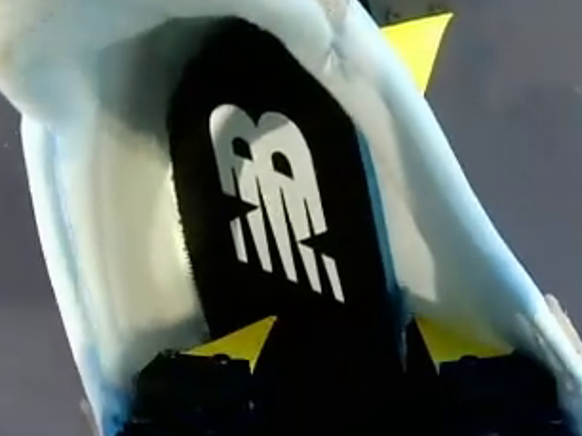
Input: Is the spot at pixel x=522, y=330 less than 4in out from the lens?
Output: yes
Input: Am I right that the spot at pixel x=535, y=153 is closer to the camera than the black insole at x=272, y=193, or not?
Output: no
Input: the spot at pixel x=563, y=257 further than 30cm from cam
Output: no
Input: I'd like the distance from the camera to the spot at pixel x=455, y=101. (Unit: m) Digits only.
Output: 0.139
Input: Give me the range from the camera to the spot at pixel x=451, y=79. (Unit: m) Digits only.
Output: 0.137
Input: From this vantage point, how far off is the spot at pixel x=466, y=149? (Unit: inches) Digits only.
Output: 5.6
